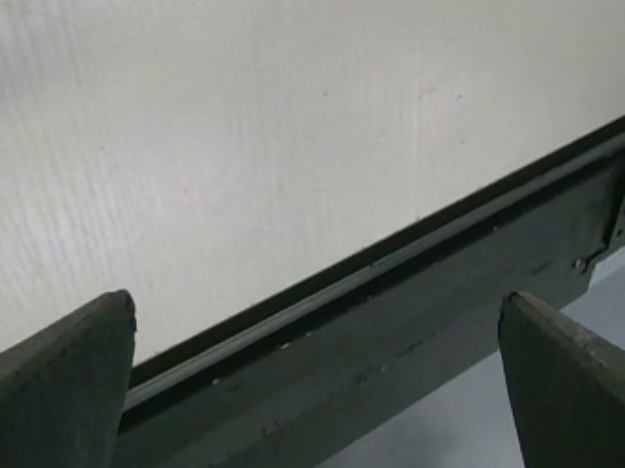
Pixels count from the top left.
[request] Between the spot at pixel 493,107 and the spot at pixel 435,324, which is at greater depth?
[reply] the spot at pixel 435,324
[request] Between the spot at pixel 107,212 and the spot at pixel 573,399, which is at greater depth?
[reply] the spot at pixel 107,212
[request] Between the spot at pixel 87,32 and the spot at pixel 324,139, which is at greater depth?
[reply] the spot at pixel 324,139
